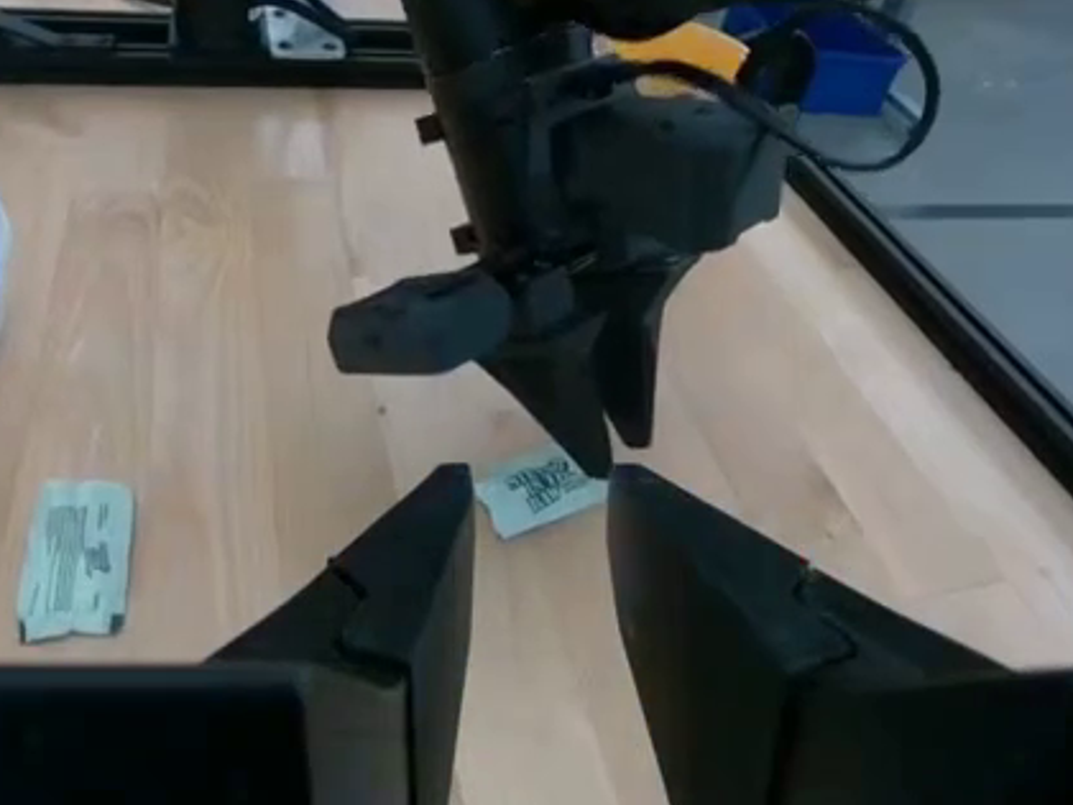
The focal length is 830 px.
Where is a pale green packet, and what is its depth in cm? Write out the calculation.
Position in the image: (80, 537)
Edge pixels: (26, 562), (129, 562)
Apparent span = 129 - 26 = 103 px
Actual span ≈ 3.3 cm
Depth = focal length · actual span / apparent span = 830 · 3.3 / 103 = 26.6 cm
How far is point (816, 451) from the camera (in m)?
0.363
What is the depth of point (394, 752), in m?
0.053
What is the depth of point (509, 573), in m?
0.299
